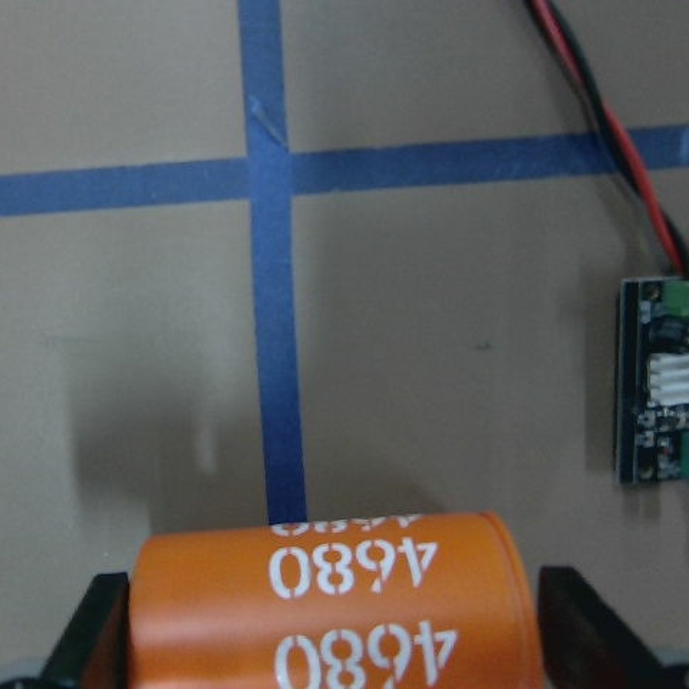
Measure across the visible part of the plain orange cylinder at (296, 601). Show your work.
Physical span ≈ 7.8 cm
Edges: (131, 601), (530, 601)
Span in pixels = 530 - 131 = 399 px
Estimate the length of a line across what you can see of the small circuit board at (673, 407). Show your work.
Physical span ≈ 4.9 cm
Edges: (673, 280), (673, 478)
Span in pixels = 478 - 280 = 198 px
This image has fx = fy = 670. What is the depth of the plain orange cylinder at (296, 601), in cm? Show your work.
Depth = focal length * physical span / span in pixels = 670 * 7.8 / 399 = 13.1 cm
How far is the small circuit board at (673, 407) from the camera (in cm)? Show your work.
Depth = focal length * physical span / span in pixels = 670 * 4.9 / 198 = 16.6 cm
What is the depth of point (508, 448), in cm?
17.0
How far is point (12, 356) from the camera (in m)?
0.17
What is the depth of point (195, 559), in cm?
13.7
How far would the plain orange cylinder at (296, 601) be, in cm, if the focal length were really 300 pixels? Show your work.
Depth = focal length * physical span / span in pixels = 300 * 7.8 / 399 = 5.9 cm
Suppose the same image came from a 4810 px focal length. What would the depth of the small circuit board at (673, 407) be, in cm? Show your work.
Depth = focal length * physical span / span in pixels = 4810 * 4.9 / 198 = 119.0 cm
